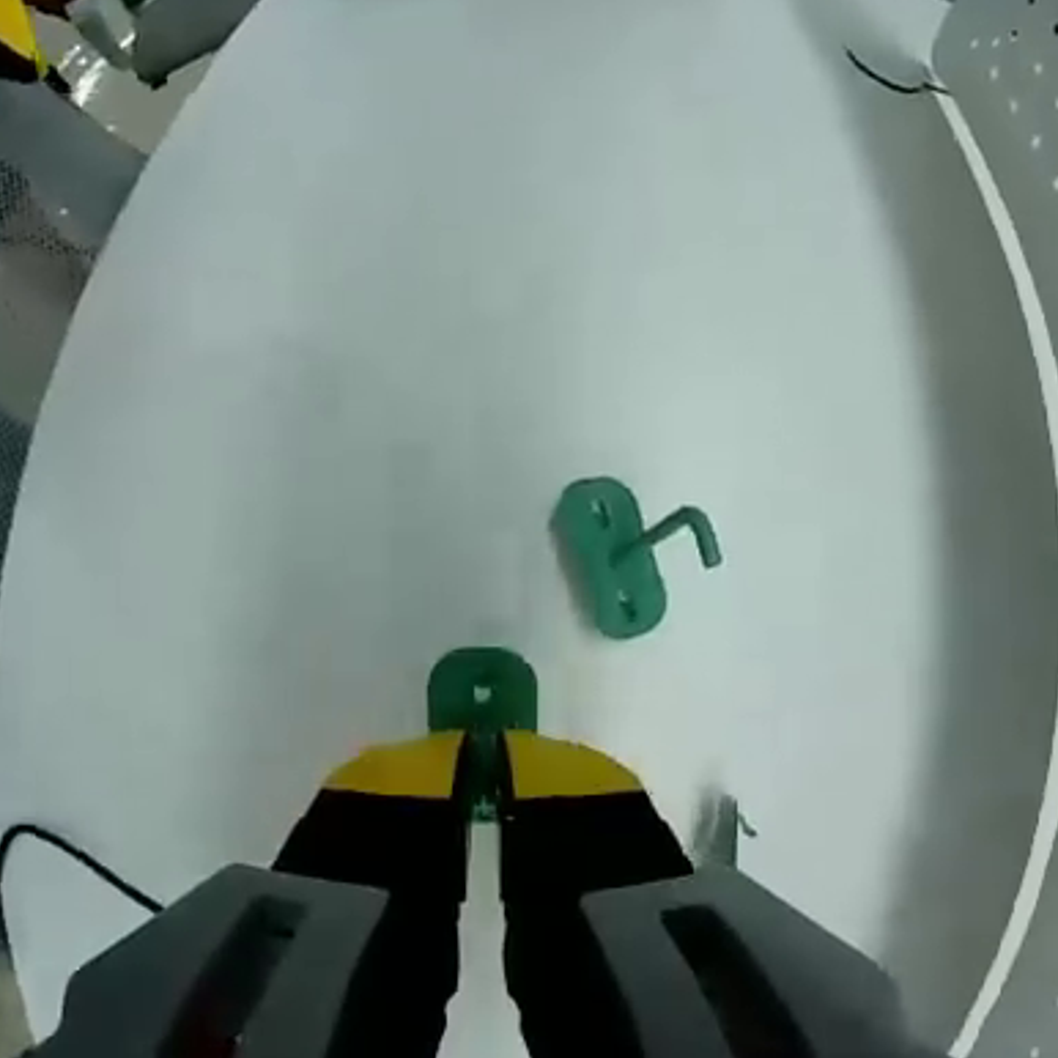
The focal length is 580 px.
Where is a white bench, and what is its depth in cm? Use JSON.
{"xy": [423, 280], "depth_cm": 19.0}
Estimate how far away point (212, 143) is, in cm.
23.3
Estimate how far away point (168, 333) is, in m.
0.199
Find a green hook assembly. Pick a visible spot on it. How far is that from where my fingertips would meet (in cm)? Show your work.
Where the fingertips would meet: at (532, 700), depth ≈ 12.8 cm
Green hook assembly: at (623, 557), depth ≈ 14.7 cm
Forward = object depth - fingertip depth = 14.7 - 12.8 = 1.9 cm
Right of the fingertips ≈ 2.5 cm
Down from the fingertips ≈ -3.1 cm
Straight-line distance = √(forward² + right² + down²) = √(1.9² + 2.5² + (-3.1)²) = 4.4 cm
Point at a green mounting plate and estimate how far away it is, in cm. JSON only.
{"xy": [478, 700], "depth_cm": 12.4}
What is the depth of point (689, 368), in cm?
17.0
